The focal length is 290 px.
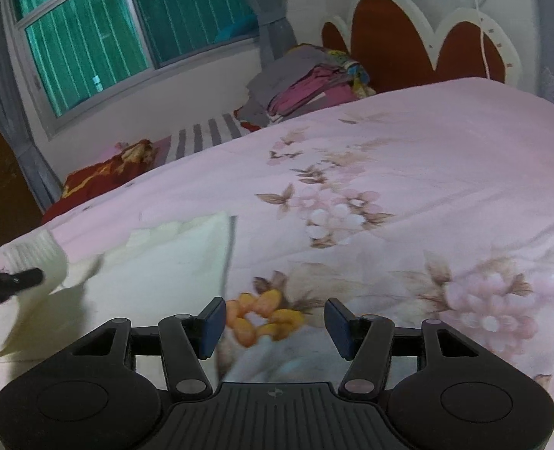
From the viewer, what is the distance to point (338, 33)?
134.9cm

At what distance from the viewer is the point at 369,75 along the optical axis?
1233 mm

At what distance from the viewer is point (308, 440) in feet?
0.13

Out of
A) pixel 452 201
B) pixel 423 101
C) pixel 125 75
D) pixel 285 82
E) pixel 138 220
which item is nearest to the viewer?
pixel 452 201

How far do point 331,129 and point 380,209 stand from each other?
0.23m

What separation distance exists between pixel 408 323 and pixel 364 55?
143.4cm

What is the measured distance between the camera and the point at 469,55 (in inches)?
24.91

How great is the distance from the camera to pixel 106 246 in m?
0.35

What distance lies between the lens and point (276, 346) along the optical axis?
0.19m

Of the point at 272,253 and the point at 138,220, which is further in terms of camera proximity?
the point at 138,220

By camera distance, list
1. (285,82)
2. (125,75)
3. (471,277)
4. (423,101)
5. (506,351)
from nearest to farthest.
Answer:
(506,351) < (471,277) < (423,101) < (285,82) < (125,75)

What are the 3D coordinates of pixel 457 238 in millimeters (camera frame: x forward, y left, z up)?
(220, -162, -10)

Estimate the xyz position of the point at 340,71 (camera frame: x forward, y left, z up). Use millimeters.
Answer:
(1157, -291, 709)

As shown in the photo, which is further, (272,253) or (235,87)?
(235,87)

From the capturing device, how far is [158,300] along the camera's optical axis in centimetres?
24.8

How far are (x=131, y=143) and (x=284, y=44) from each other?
1159mm

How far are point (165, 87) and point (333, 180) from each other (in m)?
1.64

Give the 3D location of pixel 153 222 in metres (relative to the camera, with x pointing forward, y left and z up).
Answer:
(0.358, 0.165, 0.004)

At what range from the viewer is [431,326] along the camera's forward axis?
0.08 m

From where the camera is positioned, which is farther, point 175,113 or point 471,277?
point 175,113

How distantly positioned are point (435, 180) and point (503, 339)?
0.663 feet

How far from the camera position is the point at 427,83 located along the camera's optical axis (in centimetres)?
90.7

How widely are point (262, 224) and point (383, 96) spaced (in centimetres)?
44.4
